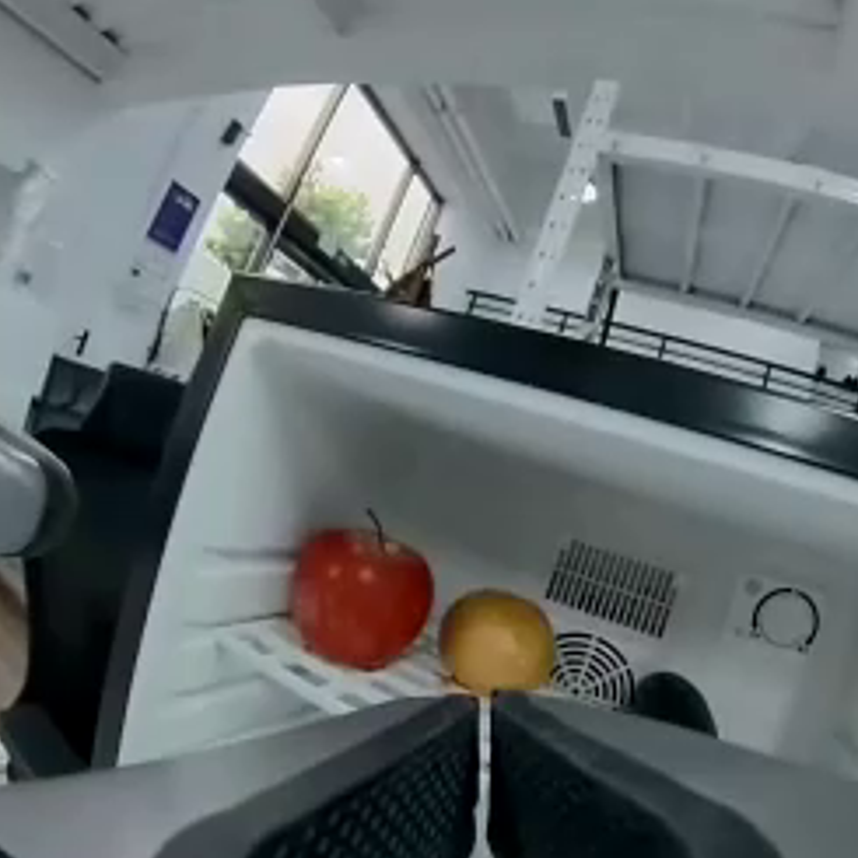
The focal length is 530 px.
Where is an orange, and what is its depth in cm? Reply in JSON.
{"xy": [495, 642], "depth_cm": 26.9}
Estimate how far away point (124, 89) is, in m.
2.411
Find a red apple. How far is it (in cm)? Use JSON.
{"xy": [358, 593], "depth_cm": 25.8}
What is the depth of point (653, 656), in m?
0.339
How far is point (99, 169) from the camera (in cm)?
261.6
